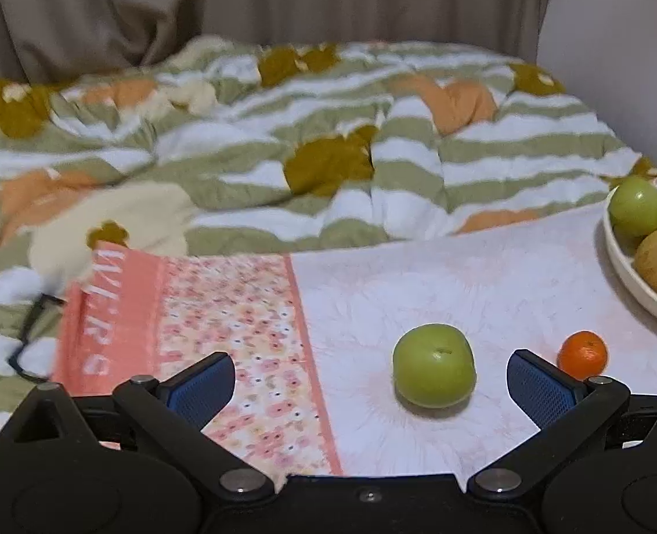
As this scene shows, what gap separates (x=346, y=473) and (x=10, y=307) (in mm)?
581

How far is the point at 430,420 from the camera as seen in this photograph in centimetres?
25.4

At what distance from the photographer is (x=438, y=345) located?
23.9 centimetres

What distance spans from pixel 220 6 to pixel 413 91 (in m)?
0.689

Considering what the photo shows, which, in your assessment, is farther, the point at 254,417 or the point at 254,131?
the point at 254,131

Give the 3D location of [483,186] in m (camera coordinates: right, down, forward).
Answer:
(0.268, -0.140, 0.714)

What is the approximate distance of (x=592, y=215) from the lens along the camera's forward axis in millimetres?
390

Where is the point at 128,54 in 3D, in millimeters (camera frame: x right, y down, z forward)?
(-604, -614, 1067)

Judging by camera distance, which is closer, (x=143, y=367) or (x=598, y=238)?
(x=143, y=367)

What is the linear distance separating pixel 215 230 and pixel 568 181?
1.909ft

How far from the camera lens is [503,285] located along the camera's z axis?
1.063ft

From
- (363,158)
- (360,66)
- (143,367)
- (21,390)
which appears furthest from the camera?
(360,66)

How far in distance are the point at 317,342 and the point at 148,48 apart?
115.9 cm

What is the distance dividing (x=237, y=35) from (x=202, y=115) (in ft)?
1.594

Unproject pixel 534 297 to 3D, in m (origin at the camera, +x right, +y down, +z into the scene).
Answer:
(0.161, 0.025, 0.314)

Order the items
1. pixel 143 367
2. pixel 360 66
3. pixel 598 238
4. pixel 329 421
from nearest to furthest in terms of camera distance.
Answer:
pixel 329 421, pixel 143 367, pixel 598 238, pixel 360 66

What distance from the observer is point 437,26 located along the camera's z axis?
1273mm

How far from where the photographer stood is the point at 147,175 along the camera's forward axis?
0.737 m

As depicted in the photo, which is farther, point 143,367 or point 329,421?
point 143,367

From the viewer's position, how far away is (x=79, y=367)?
267 mm

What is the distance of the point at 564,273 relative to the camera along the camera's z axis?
330 mm

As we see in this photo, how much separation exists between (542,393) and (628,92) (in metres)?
1.183

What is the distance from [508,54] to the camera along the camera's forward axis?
1311mm
